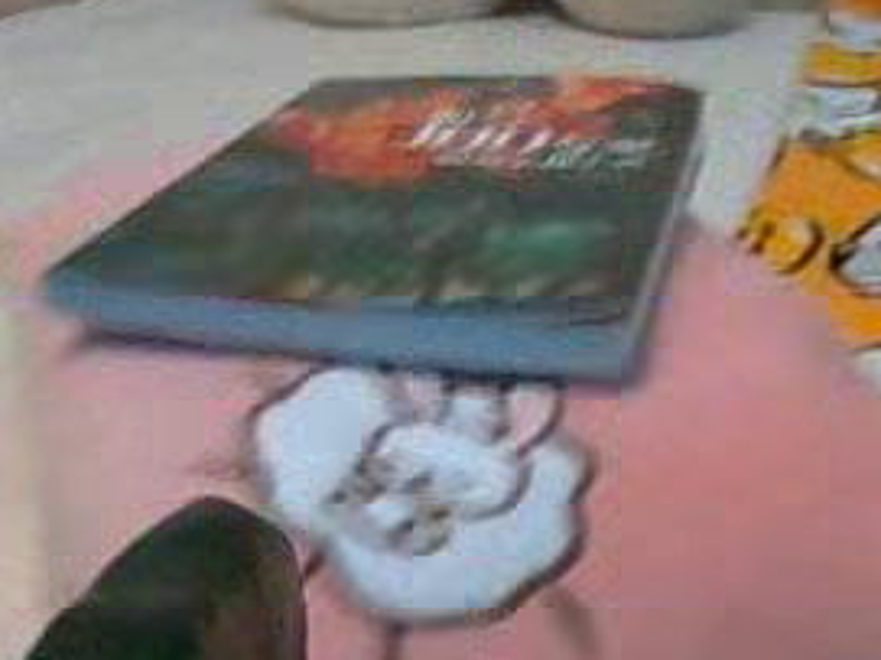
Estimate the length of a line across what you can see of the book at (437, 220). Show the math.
Physical span ≈ 14.4 cm
Edge pixels: (142, 205), (671, 232)
Span in the image = √((671 - 142)² + (232 - 205)²) = 530 px
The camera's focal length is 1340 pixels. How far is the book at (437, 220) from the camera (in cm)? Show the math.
Depth = focal length × physical span / span in the image = 1340 × 14.4 / 530 = 36.4 cm
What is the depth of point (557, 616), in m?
0.25
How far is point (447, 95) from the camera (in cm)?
45.3
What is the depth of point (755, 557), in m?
0.27
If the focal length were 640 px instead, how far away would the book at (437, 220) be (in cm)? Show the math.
Depth = focal length × physical span / span in the image = 640 × 14.4 / 530 = 17.4 cm
